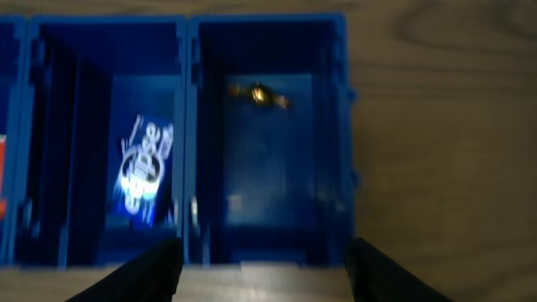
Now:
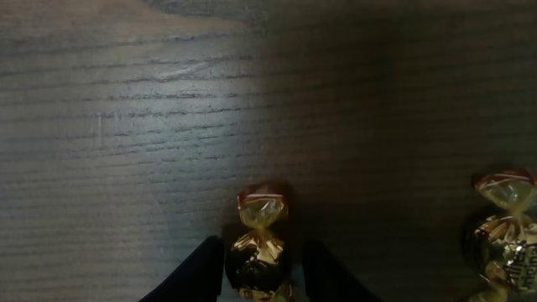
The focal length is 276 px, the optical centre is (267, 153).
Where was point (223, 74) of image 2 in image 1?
out of view
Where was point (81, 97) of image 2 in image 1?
out of view
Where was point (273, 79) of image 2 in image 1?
out of view
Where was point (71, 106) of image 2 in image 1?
out of view
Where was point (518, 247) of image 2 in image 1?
out of view
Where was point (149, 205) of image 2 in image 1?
out of view
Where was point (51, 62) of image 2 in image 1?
out of view
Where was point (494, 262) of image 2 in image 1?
out of view
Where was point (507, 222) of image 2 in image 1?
out of view
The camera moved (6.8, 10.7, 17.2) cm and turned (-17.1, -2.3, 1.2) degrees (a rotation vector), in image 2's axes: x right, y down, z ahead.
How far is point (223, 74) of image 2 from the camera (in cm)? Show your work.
Match in image 1: out of view, so can't triangulate
Depth ≈ 9.2 cm
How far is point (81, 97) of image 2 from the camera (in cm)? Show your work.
Match in image 1: out of view, so can't triangulate
Depth ≈ 9.5 cm
